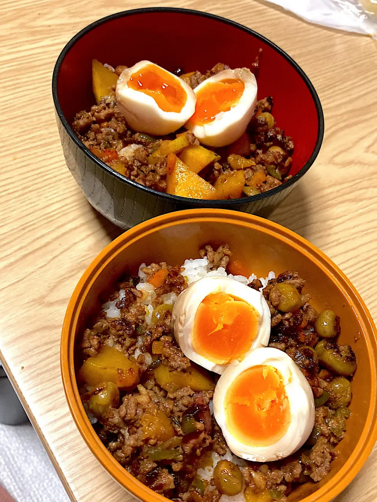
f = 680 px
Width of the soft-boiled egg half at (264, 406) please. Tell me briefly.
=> About 42 mm across.
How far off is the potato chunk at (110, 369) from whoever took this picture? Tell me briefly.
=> Looks like 289 mm.
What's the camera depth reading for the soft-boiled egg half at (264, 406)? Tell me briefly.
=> Approximately 284 mm.
